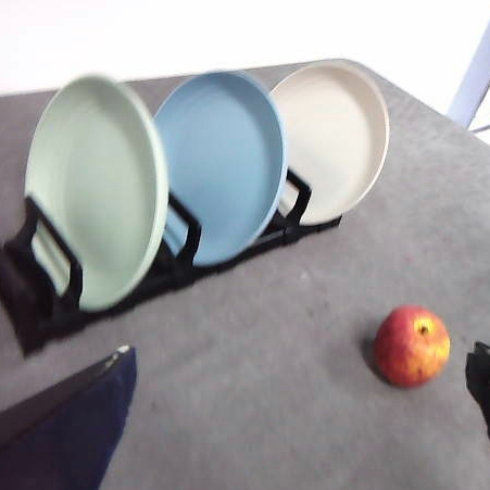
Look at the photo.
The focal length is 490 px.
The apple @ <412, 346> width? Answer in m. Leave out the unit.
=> 0.07
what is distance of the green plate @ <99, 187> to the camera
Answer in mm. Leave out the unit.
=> 466
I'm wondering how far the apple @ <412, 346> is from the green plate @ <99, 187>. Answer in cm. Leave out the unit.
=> 33
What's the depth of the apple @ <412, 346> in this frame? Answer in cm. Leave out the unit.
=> 47
